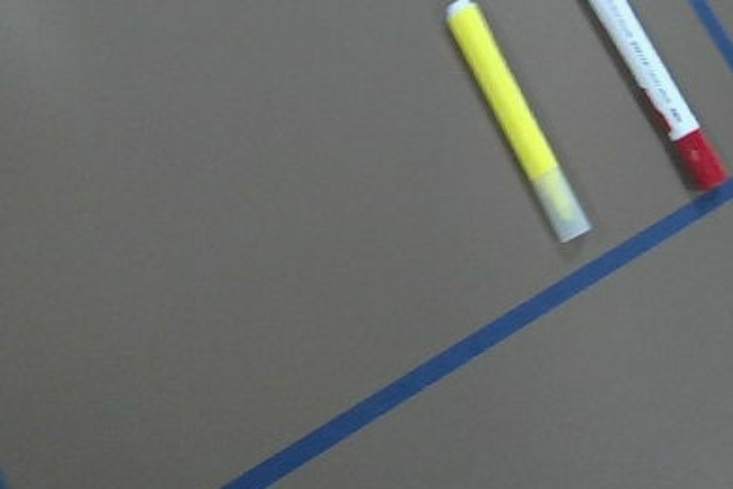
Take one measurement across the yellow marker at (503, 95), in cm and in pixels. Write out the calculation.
Physical span ~ 12.8 cm
Edge pixels: (456, 3), (576, 236)
Span in pixels = sqrt((576 - 456)**2 + (236 - 3)**2) = 262 px
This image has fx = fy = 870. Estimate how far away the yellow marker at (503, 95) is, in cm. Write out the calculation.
Distance from the camera = focal length * physical span / span in pixels = 870 * 12.8 / 262 = 42.5 cm
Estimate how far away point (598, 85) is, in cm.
44.3
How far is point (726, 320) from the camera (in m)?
0.430
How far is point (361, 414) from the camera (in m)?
0.374
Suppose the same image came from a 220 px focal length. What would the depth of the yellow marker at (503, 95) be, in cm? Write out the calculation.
Distance from the camera = focal length * physical span / span in pixels = 220 * 12.8 / 262 = 10.7 cm
